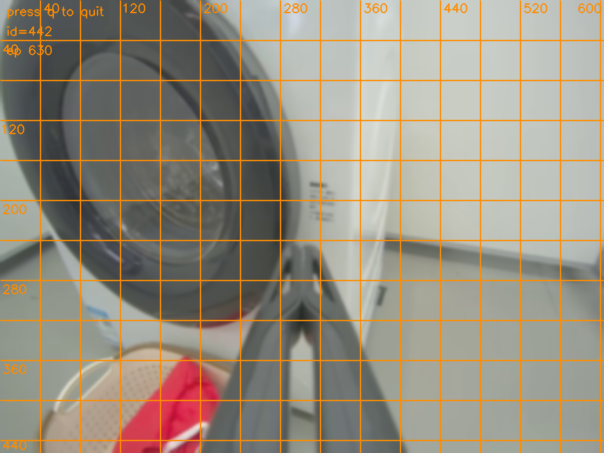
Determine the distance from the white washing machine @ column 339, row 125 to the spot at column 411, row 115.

631 mm.

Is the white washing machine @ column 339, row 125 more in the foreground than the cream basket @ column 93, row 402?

Yes.

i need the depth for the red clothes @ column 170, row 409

439 mm.

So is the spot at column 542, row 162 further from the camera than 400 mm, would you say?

Yes.

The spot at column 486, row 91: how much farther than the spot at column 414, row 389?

160 mm.

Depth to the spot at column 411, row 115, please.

860 mm.

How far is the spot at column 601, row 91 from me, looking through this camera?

698 mm.

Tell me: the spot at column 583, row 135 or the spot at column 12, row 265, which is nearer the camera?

The spot at column 583, row 135.

